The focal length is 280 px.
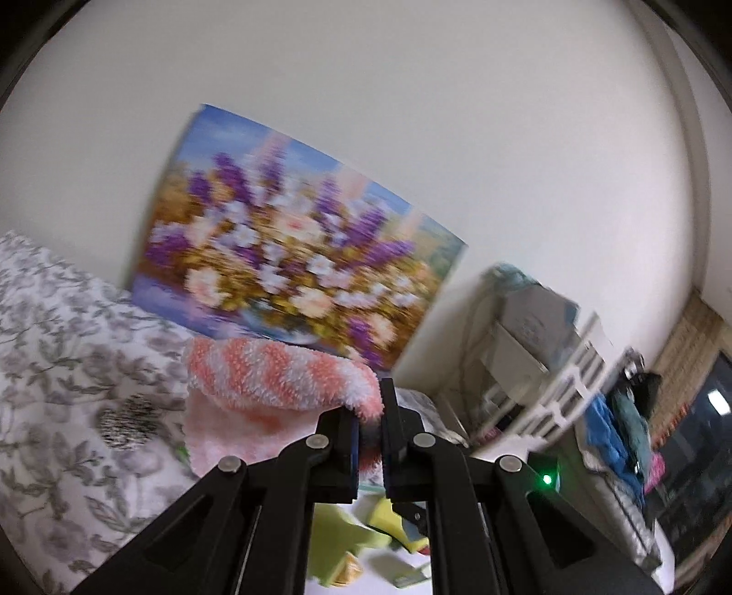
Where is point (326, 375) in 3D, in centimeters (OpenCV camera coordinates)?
(-1.3, 2.2, 9.7)

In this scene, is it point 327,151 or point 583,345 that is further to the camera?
point 583,345

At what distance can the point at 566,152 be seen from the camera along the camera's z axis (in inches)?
21.47

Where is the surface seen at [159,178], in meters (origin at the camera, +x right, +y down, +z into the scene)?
(-0.381, -0.253, 0.373)

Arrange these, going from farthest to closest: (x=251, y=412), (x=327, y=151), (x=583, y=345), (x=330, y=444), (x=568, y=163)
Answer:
(x=568, y=163), (x=583, y=345), (x=327, y=151), (x=251, y=412), (x=330, y=444)

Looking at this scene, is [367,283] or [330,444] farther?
[367,283]

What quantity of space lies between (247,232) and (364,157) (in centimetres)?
24.9

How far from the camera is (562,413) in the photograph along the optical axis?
25.50 inches

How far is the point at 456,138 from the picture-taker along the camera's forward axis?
47.5 centimetres

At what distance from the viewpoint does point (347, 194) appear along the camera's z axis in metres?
0.468

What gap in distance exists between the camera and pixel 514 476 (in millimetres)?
57

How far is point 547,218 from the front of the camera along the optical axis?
0.625 metres

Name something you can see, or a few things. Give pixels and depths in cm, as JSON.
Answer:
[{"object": "pink-and-white striped sock", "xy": [279, 380], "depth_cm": 9.3}, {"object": "green cloth", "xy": [348, 536], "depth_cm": 26.3}]

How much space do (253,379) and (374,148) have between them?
489mm

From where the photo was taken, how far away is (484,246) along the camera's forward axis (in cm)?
61.6

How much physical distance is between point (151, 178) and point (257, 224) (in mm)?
249

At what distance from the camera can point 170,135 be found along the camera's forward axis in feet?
1.115

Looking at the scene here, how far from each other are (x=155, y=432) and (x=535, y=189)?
0.913 m
